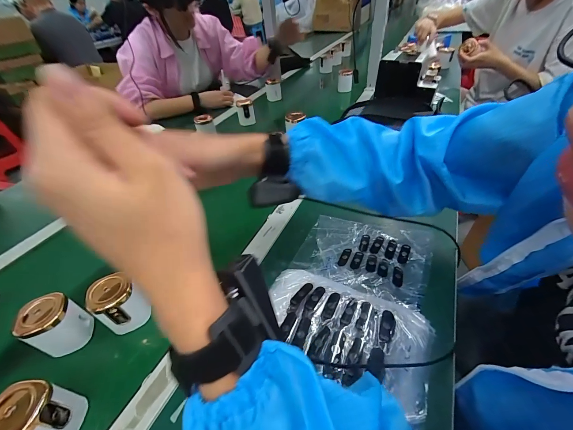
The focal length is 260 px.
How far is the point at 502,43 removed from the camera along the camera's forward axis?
0.994m

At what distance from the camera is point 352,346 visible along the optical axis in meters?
0.293

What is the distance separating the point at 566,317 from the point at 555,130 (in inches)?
7.22

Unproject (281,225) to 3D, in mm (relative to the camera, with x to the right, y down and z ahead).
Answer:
(-9, 22, 511)

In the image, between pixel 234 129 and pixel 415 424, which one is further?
pixel 234 129

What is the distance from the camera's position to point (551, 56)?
85.5 cm

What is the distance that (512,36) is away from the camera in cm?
96.3

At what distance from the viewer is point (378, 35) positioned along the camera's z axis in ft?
3.104

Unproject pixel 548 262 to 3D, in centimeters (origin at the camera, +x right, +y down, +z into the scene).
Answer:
(26.8, 4.9, 26.2)

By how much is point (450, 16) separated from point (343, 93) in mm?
506

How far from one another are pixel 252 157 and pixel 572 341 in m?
0.360

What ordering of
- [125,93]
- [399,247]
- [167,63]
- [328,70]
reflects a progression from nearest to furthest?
[399,247] < [125,93] < [167,63] < [328,70]

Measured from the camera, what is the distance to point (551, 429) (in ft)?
0.547

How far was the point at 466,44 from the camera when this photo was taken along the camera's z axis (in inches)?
35.49

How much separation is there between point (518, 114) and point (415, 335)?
26.5cm

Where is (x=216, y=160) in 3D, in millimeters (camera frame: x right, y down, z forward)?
(-74, -57, 271)

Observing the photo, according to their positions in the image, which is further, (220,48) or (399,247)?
(220,48)

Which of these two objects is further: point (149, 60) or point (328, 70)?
point (328, 70)

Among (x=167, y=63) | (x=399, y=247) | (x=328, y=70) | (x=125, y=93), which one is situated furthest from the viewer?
(x=328, y=70)

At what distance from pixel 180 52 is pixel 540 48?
1.323 meters

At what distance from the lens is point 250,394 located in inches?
5.69

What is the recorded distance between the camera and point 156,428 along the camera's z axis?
11.25 inches

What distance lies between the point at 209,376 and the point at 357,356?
0.650ft
